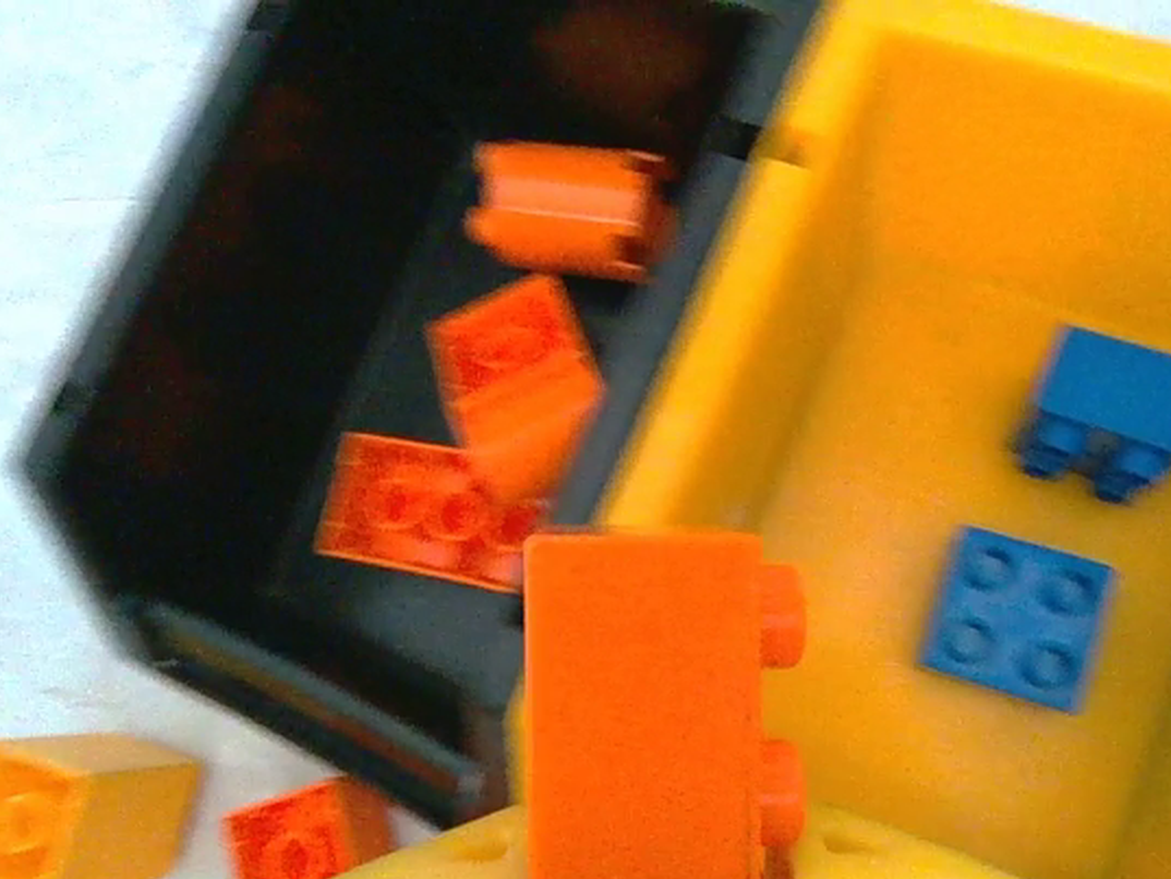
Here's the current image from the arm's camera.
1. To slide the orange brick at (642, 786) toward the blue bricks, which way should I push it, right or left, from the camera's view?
right
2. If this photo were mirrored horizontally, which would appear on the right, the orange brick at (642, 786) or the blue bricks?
the orange brick
